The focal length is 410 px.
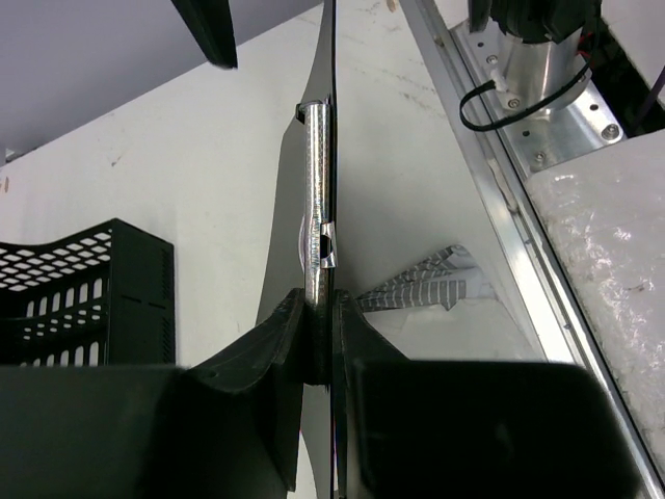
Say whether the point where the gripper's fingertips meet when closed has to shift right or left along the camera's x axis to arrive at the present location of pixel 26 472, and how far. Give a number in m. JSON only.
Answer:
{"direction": "left", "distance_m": 0.017}

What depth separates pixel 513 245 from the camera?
36.1 centimetres

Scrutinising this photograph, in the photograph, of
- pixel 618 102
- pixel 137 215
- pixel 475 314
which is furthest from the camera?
pixel 137 215

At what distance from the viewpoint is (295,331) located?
106 mm

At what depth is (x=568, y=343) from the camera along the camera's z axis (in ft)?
1.051

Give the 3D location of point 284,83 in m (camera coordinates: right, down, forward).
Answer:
(-0.065, -0.218, 0.516)

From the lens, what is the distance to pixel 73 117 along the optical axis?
0.671 metres

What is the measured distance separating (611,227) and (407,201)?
0.175 metres

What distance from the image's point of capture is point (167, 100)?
58.6 cm

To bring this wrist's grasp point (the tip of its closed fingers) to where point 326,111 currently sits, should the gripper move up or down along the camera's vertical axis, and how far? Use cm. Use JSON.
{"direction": "up", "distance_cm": 5.9}

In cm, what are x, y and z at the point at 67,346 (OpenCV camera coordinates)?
(-32.8, 11.2, 49.1)

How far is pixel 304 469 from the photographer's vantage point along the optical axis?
1.158 feet

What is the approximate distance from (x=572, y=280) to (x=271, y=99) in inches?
15.60

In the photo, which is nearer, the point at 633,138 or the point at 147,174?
the point at 633,138

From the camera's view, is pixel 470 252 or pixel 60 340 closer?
pixel 470 252

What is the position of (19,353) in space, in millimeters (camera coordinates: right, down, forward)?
(-403, 126, 511)

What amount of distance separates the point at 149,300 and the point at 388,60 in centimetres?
38.1

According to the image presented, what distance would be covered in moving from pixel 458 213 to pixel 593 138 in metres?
0.130

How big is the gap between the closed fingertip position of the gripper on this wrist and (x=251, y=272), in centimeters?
30.3

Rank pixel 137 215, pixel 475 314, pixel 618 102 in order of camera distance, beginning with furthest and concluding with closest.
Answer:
pixel 137 215 → pixel 618 102 → pixel 475 314

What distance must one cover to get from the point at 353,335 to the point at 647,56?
1.429ft

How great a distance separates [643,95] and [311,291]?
15.61 inches

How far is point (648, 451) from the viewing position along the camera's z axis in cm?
28.1

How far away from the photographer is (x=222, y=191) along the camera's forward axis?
49.3cm

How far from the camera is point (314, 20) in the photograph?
536 millimetres

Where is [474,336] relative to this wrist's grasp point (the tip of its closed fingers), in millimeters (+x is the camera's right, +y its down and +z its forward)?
(120, 50, 183)

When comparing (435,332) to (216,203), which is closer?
(435,332)
